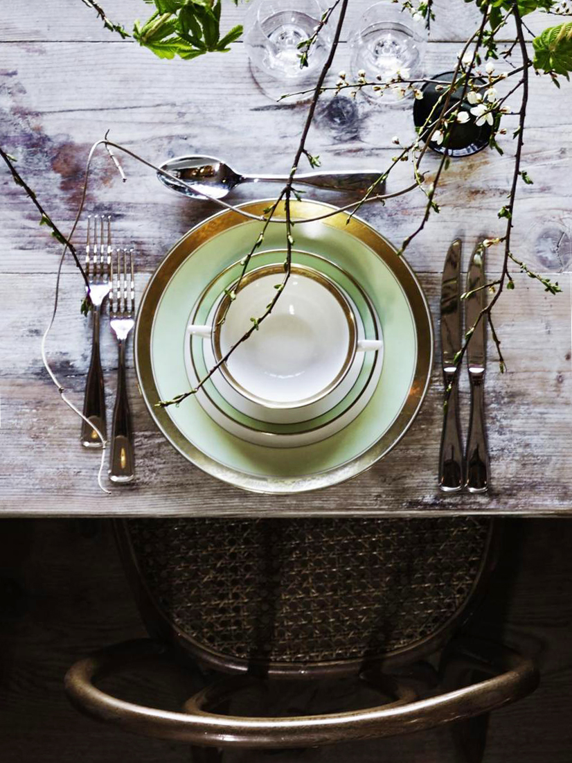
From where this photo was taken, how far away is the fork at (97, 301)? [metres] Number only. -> 1.068
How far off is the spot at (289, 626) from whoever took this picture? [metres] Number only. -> 1.268
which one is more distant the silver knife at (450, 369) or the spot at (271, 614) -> spot at (271, 614)
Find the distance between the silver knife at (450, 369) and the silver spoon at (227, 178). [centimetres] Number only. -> 26.9
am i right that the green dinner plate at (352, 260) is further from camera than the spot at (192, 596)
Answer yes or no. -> no
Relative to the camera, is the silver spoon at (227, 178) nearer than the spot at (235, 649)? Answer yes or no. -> yes
